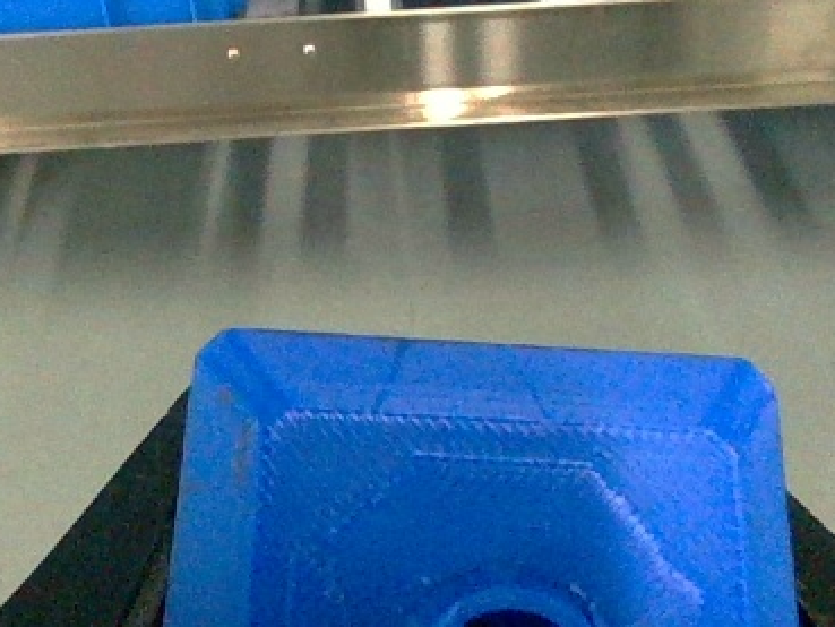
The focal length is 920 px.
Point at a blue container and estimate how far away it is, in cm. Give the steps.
Position in the image: (424, 524)
Opposite edges: (177, 518), (786, 518)
Span in the image = 786 − 177 = 609 px
Real span ≈ 4.4 cm
Distance from the camera = focal length × real span ÷ span in the image = 920 × 4.4 ÷ 609 = 6.6 cm
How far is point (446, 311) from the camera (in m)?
0.94
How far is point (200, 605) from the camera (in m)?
0.06
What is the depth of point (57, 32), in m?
0.69
